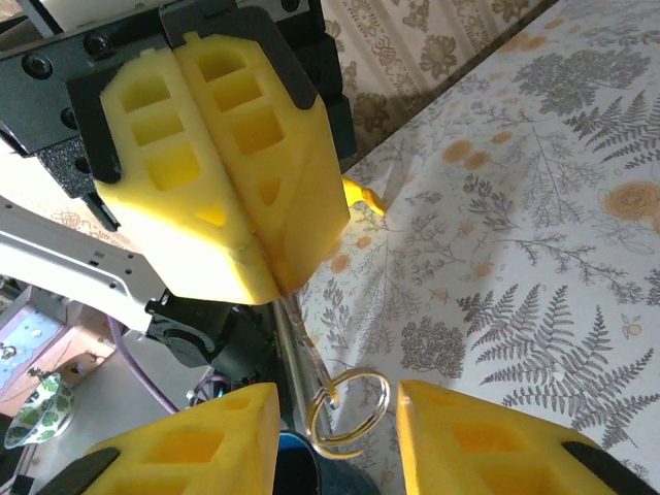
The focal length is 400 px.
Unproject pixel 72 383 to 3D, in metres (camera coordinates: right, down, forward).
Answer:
(-0.489, 0.255, 0.748)

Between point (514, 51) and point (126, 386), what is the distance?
30.69 inches

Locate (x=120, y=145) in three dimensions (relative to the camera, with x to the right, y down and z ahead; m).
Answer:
(-0.044, -0.021, 0.083)

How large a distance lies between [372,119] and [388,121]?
29 mm

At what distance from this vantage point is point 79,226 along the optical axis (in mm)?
637

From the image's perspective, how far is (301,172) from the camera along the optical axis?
8.0 cm

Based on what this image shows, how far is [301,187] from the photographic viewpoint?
3.12 inches

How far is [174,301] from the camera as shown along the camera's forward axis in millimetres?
378

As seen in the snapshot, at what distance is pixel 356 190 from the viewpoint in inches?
20.53

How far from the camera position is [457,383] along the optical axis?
1.048ft

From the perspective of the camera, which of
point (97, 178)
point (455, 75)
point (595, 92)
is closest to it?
point (97, 178)

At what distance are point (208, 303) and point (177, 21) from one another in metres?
0.327

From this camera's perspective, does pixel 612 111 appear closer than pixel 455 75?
Yes

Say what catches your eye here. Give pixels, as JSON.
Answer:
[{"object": "silver ring", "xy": [351, 411]}, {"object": "key", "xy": [306, 340]}]

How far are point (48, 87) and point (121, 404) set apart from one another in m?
0.637

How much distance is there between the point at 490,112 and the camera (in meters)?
0.511

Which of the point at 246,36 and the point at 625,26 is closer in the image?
the point at 246,36

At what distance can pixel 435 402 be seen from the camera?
0.257 ft
